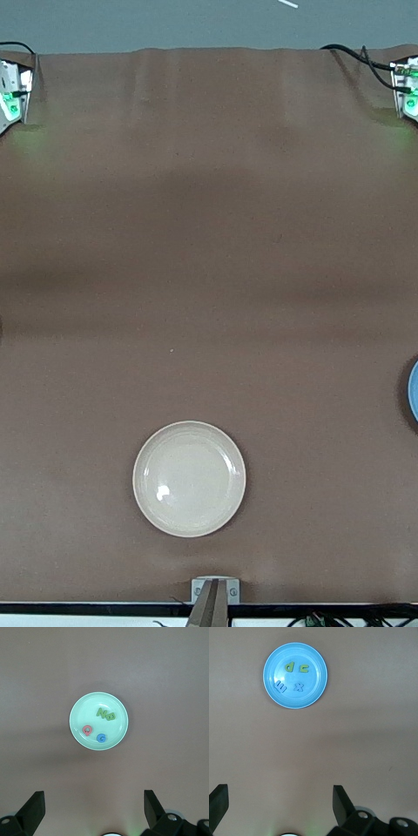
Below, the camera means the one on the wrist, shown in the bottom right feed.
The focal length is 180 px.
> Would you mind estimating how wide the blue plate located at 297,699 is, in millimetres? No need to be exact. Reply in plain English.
Close to 200 millimeters.
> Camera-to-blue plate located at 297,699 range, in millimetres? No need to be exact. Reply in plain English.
That's 581 millimeters.
